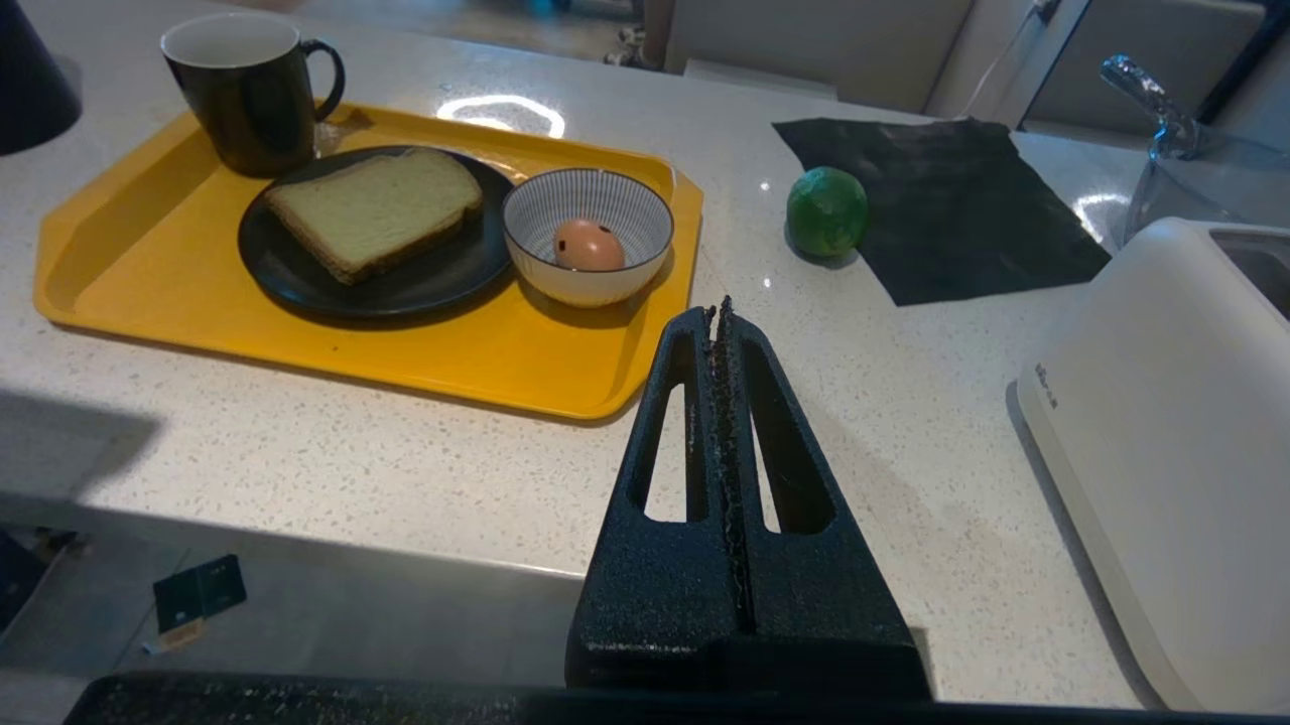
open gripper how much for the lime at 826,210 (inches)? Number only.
2.5
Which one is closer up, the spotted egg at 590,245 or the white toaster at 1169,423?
white toaster
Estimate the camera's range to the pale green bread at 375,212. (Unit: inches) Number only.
18.7
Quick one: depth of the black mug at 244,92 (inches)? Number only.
18.3
